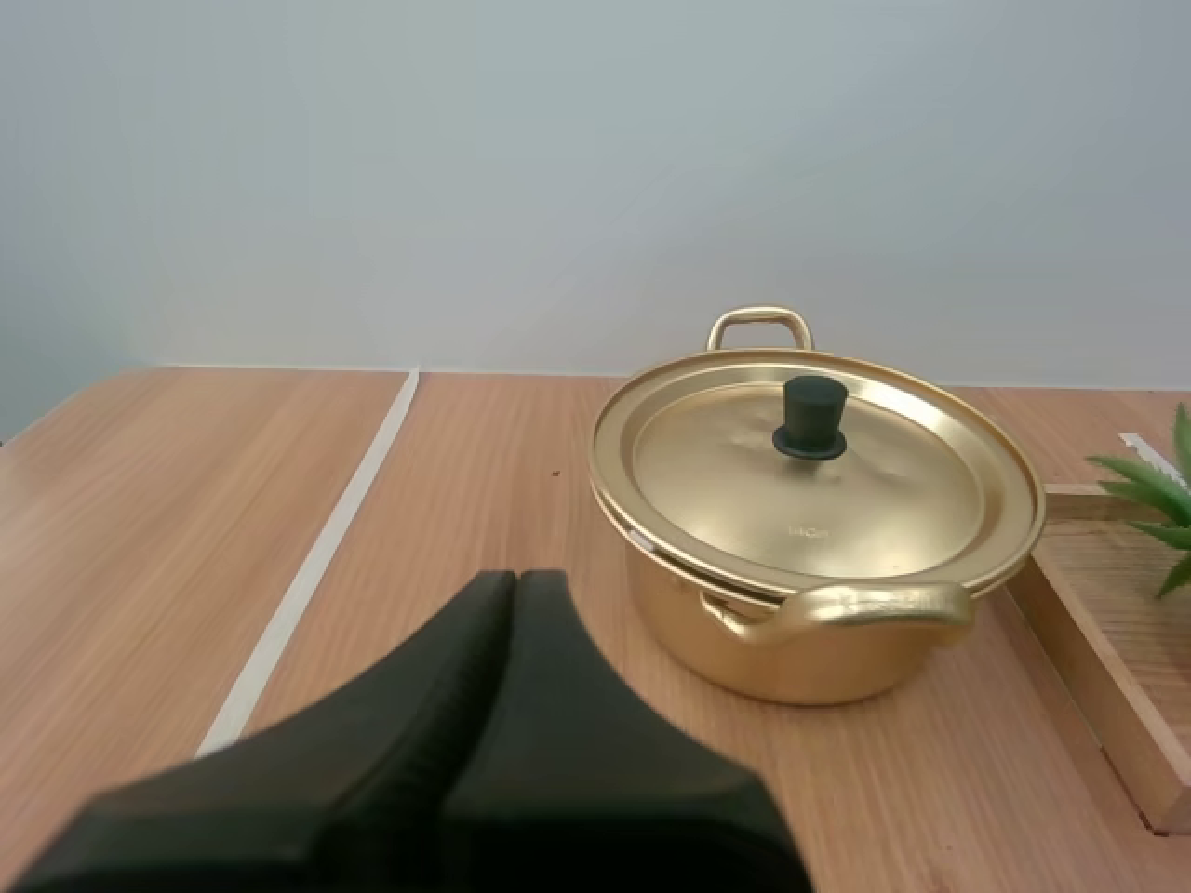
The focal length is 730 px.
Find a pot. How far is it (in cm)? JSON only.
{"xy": [816, 510], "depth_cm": 25.2}
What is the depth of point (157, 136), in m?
0.415
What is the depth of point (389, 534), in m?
0.352
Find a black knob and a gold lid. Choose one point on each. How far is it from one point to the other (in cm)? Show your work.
Black knob: at (816, 399), depth ≈ 26.7 cm
Gold lid: at (927, 497), depth ≈ 26.3 cm
Gap across the image ≈ 5.4 cm
Depth gap = 26.7 - 26.3 = 0.4 cm
Distance = √(gap across the image² + depth gap²) = √(5.4² + 0.4²) = 5.4 cm
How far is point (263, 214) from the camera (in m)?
0.440
